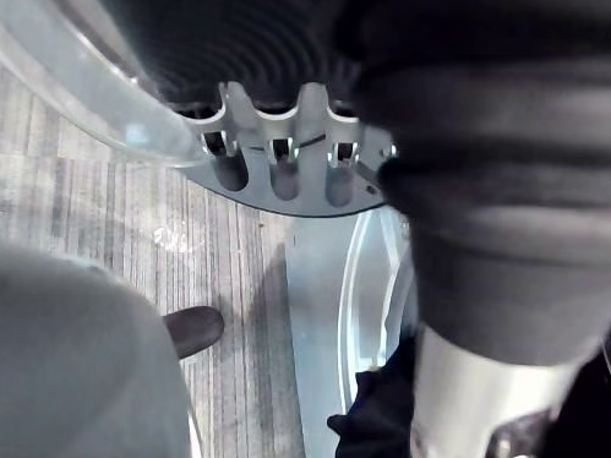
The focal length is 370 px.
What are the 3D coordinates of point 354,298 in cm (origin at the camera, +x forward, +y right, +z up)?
(35.3, 4.7, -6.8)

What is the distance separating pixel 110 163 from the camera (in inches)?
23.90

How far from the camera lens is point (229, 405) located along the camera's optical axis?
54.4cm

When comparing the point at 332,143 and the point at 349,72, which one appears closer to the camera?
the point at 349,72

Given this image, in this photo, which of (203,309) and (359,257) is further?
(203,309)

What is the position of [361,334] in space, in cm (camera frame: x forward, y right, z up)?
(34.4, 5.3, -10.1)

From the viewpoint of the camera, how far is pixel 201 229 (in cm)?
62.1

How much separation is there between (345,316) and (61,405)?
0.305 m

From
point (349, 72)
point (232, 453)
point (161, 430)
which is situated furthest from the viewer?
point (232, 453)

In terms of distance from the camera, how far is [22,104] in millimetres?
591

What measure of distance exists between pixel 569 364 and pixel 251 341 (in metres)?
0.562

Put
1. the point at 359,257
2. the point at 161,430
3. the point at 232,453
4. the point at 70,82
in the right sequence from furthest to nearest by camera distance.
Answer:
the point at 232,453
the point at 359,257
the point at 70,82
the point at 161,430

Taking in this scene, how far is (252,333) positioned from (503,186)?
578 millimetres

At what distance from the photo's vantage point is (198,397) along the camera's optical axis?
0.534 meters

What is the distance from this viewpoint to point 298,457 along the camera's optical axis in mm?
549

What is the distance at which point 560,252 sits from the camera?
0.053 meters

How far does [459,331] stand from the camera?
0.064 m

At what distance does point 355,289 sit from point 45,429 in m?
0.293

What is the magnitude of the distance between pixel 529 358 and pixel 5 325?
4.06 inches

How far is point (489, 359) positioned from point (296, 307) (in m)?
0.484

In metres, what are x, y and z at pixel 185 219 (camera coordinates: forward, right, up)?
(0.618, -0.198, 0.014)

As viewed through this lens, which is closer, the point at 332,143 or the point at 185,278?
the point at 332,143

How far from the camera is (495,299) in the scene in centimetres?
5.9
